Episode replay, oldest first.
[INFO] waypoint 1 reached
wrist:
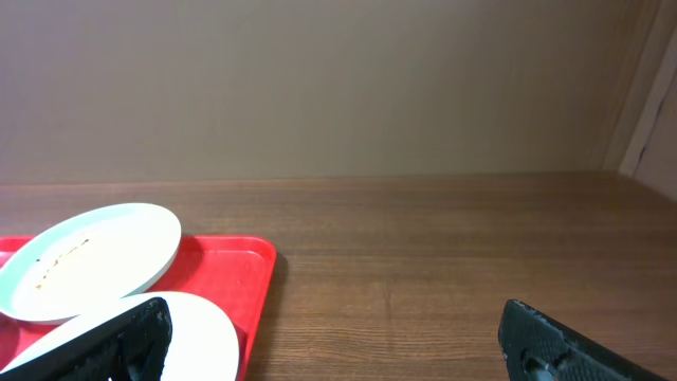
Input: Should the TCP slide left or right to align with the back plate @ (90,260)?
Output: left
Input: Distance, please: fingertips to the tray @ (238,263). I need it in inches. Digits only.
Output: 13.1
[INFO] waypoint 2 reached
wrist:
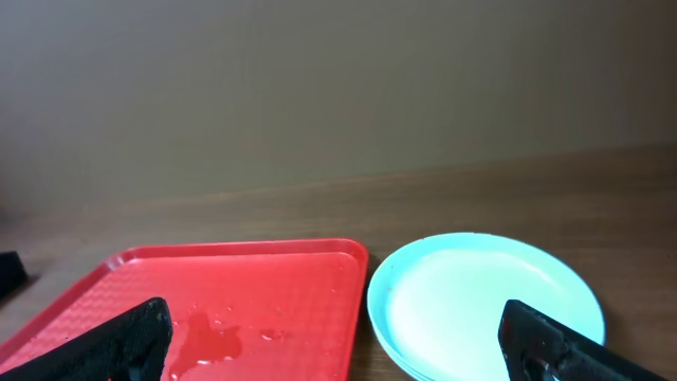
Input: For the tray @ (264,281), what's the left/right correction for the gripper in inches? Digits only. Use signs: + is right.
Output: -3.4
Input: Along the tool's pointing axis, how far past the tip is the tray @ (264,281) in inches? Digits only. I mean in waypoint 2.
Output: 10.2
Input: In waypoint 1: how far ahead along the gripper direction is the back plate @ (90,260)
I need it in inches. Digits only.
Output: 10.2
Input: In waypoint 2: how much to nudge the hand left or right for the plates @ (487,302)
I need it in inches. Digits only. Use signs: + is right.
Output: +5.4
